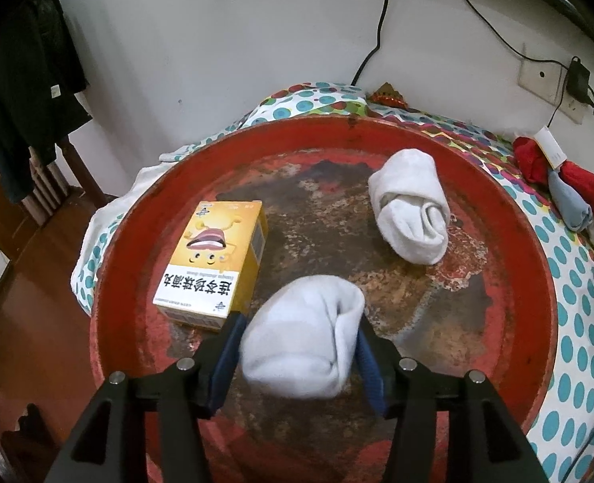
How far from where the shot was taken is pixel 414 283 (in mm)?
149

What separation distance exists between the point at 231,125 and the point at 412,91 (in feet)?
1.29

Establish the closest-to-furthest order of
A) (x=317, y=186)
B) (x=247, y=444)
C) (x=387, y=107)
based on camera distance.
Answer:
(x=247, y=444) < (x=317, y=186) < (x=387, y=107)

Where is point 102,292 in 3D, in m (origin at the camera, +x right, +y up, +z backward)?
(-0.127, -0.031, -0.119)

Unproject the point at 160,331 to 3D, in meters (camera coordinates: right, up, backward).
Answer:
(-0.092, -0.060, -0.138)

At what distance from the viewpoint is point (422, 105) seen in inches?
13.32

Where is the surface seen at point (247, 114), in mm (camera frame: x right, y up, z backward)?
(-103, 270, -462)

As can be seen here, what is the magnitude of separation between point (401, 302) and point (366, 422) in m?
0.08

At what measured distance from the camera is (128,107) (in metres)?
0.58

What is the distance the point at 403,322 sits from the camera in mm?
133

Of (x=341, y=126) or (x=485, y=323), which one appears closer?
(x=485, y=323)

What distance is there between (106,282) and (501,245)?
11.81 inches

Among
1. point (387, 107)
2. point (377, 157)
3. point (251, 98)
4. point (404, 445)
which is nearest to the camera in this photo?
point (404, 445)

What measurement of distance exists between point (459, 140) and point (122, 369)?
44.3 cm

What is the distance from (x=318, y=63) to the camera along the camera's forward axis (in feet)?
1.16

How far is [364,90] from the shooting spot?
36.3cm

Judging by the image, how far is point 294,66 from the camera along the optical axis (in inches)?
14.72

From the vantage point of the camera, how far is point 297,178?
22.8cm

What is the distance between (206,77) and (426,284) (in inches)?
23.00

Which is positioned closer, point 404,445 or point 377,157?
point 404,445

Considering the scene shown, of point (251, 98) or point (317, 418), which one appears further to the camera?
point (251, 98)

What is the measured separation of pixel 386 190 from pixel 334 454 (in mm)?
158

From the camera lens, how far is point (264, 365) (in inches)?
2.95
